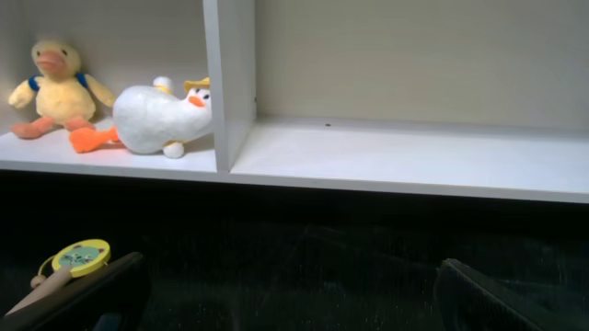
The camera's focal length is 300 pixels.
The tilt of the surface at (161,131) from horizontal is 86°.
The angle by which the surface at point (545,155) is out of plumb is 90°.
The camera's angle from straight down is 60°.
